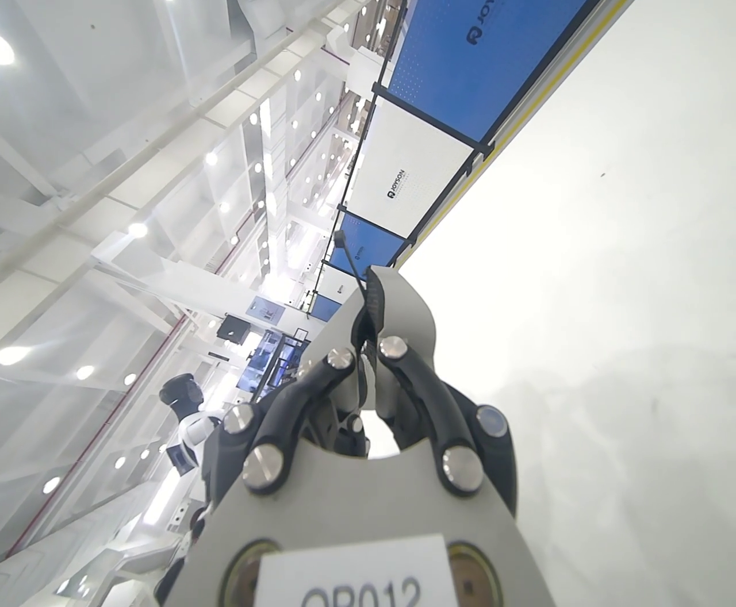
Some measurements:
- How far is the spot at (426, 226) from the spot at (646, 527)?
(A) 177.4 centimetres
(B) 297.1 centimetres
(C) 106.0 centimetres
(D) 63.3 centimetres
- (B)
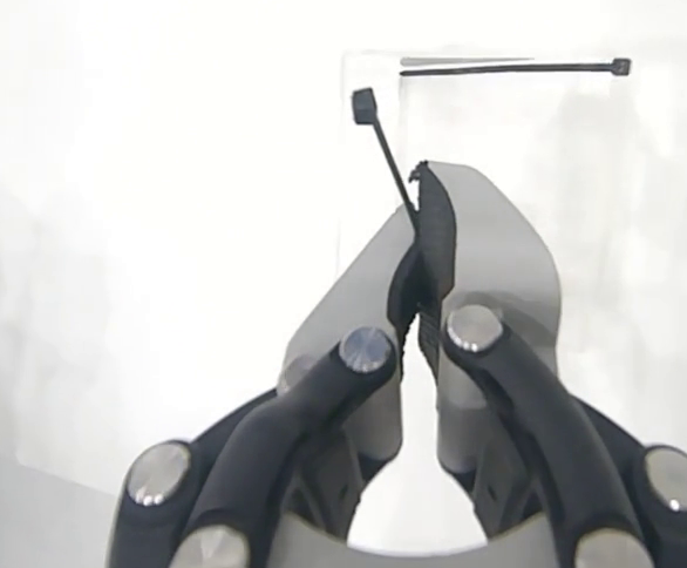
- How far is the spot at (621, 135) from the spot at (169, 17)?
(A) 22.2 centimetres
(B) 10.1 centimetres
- (A)
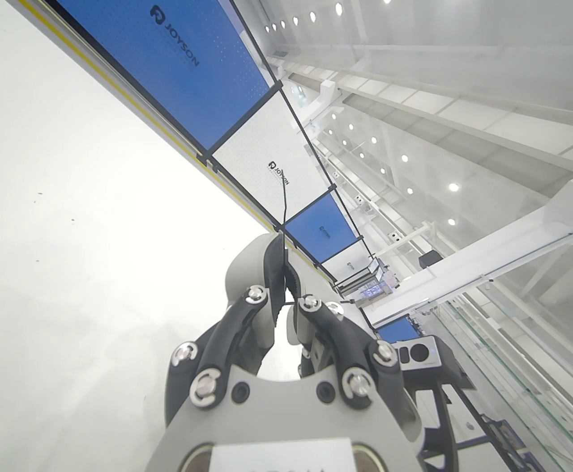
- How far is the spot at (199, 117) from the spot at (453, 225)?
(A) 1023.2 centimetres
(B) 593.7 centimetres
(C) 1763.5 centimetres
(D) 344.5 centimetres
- (B)
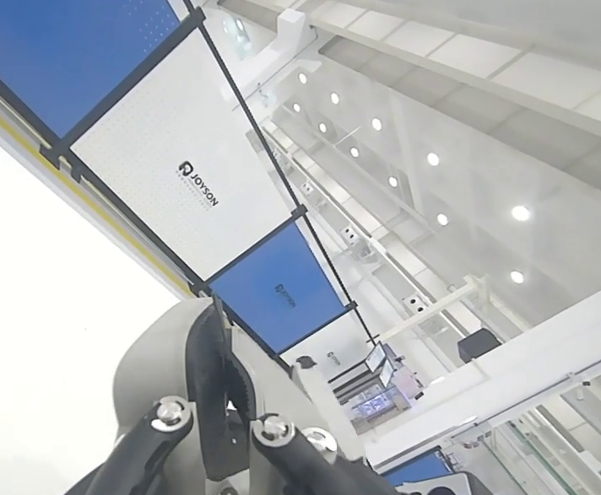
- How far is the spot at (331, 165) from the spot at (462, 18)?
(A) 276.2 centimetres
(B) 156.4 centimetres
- (A)
